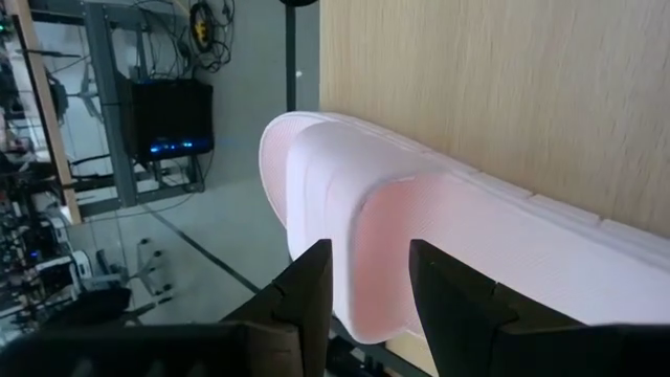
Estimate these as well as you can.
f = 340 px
Q1. In this image, is the pink slide less than 1 cm from the tips of the fingers?
(1) Yes
(2) No
A1. (2) No

